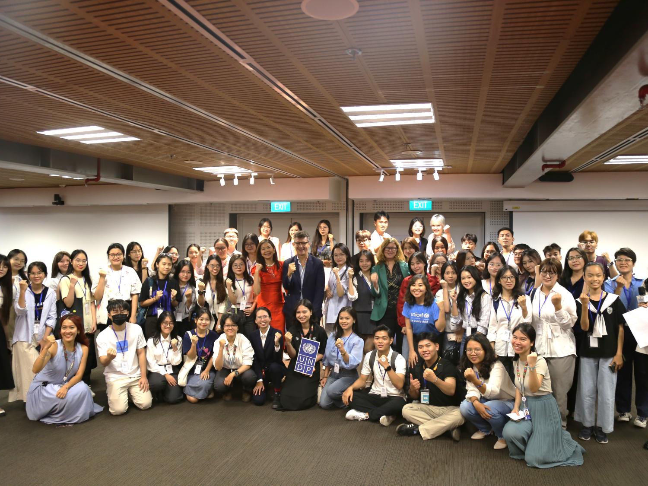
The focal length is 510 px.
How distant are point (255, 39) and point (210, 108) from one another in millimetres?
1776

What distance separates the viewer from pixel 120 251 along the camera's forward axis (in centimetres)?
606

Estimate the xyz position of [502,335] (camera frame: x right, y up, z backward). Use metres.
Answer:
(1.67, -0.86, -4.70)

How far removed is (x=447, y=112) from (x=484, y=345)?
2.19m

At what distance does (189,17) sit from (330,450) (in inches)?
137

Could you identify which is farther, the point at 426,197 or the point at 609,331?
the point at 426,197

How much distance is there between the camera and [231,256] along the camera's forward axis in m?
6.25

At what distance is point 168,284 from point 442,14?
4.43 meters

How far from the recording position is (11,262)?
553 cm

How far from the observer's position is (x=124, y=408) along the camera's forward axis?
17.4 feet

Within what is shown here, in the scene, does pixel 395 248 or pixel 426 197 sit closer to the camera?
pixel 395 248

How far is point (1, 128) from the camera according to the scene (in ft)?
19.3

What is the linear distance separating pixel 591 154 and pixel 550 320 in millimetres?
3255

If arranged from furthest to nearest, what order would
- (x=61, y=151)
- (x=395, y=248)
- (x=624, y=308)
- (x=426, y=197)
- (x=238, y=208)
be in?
1. (x=238, y=208)
2. (x=426, y=197)
3. (x=61, y=151)
4. (x=395, y=248)
5. (x=624, y=308)

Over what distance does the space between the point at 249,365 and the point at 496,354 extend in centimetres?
266

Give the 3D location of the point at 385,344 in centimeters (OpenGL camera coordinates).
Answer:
(60, -98, -489)

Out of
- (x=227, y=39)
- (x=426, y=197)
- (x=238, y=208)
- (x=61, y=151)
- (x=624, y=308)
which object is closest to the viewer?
(x=227, y=39)

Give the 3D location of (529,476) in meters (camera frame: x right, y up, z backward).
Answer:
(1.57, -1.78, -3.82)

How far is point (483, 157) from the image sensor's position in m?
7.30

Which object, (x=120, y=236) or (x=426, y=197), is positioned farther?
(x=120, y=236)

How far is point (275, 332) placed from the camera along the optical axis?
5722mm

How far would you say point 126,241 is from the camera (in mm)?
11540

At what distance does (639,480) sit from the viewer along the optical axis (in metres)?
3.74
